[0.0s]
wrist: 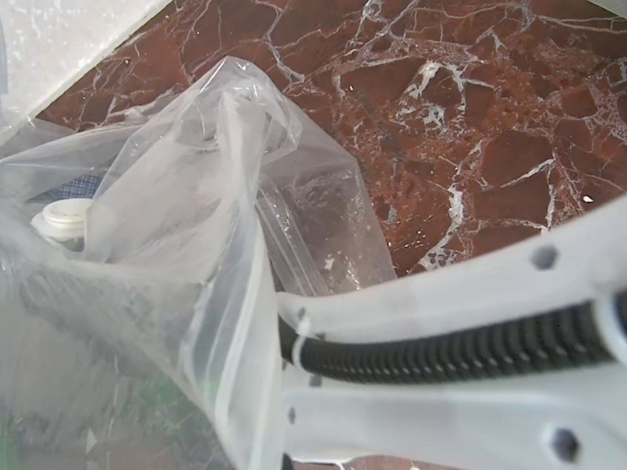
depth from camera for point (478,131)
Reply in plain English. Somewhere near 463 mm.
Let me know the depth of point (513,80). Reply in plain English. 481 mm or so.
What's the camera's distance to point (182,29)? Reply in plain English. Maybe 547 mm.
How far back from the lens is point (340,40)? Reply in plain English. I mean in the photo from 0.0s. Somewhere near 520 mm.
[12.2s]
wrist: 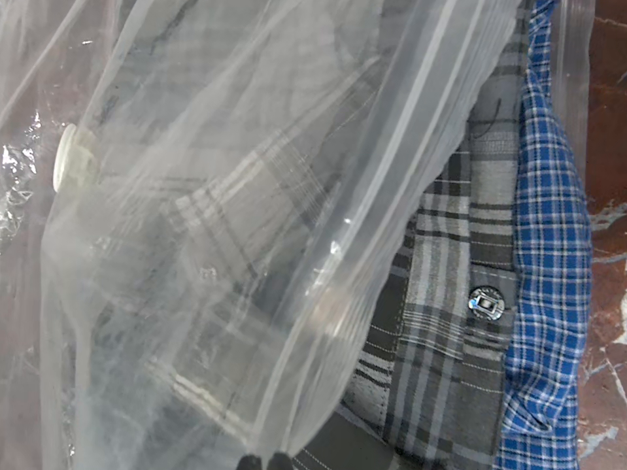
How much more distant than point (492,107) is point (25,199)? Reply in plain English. Point (25,199) is farther by 128 mm.
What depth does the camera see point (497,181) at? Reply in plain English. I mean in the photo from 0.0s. 442 mm.
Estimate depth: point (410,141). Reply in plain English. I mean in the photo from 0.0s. 464 mm from the camera.
